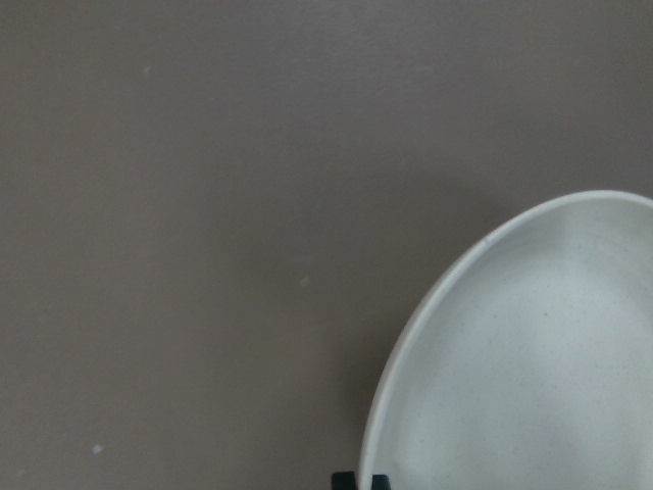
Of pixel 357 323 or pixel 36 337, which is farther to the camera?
pixel 357 323

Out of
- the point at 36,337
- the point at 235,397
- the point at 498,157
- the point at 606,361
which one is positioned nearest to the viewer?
the point at 36,337

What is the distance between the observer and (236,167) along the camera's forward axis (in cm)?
18.2

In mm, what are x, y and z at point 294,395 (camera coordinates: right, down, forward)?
(-13, 59, 189)

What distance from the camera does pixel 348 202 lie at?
0.654 ft

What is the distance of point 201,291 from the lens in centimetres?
17.7

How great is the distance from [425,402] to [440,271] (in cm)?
6.5

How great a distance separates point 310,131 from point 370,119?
0.093 ft

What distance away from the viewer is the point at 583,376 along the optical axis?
7.82 inches

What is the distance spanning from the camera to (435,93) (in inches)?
8.51

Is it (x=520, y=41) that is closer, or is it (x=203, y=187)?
(x=203, y=187)

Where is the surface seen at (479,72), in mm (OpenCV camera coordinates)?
(72, -83, 225)

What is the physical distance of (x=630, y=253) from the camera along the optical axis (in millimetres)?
196

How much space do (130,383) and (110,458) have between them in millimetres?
26

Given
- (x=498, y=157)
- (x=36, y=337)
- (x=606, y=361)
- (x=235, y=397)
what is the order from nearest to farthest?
1. (x=36, y=337)
2. (x=235, y=397)
3. (x=606, y=361)
4. (x=498, y=157)

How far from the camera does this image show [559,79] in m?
0.245

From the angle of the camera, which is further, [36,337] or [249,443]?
[249,443]

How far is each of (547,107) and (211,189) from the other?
0.175 m

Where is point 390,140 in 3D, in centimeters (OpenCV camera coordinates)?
(2.8, -4.7, 20.7)

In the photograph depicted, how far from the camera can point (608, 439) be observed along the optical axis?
0.663 feet

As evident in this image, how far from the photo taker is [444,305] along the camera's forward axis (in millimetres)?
173

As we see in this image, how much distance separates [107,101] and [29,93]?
2.4cm

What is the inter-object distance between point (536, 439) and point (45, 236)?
199 millimetres
